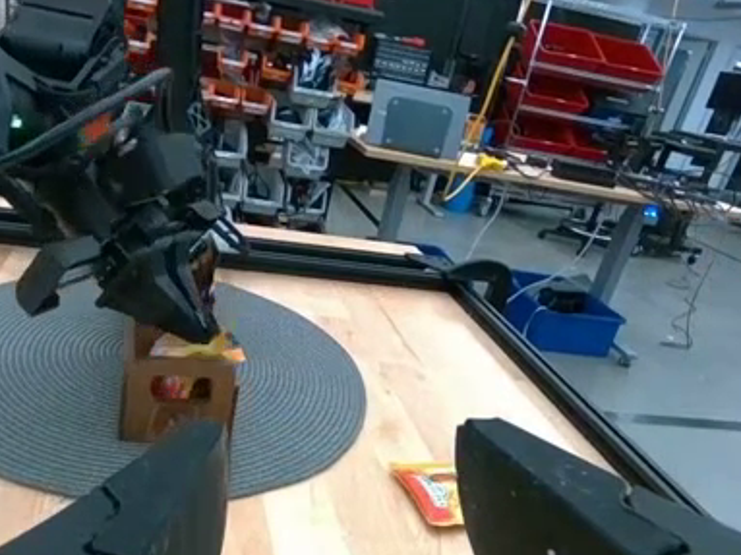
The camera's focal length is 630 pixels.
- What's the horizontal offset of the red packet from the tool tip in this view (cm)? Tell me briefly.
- Around 9.2 centimeters right.
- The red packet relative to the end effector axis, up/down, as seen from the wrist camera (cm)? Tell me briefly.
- Roughly 20.9 centimeters down.
